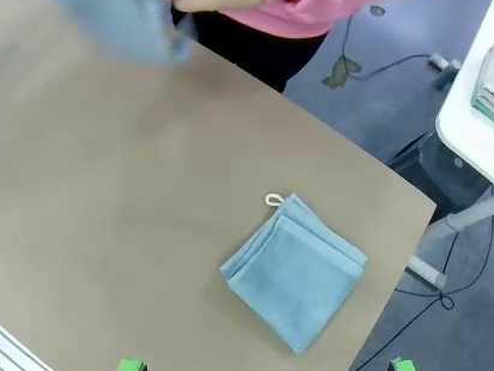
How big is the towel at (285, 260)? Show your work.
Real size: about 17.3 cm
Edge pixels: (256, 232), (337, 310)
Size in pixels = sqrt((337 - 256)^2 + (310 - 232)^2) = 112 px
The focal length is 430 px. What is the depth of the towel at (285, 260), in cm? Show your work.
Depth = focal length * real size / size in pixels = 430 * 17.3 / 112 = 66.4 cm
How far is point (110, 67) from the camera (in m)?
0.702
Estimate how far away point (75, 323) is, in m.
0.610
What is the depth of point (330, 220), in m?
0.712
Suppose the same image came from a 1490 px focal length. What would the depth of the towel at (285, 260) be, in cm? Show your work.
Depth = focal length * real size / size in pixels = 1490 * 17.3 / 112 = 230.2 cm
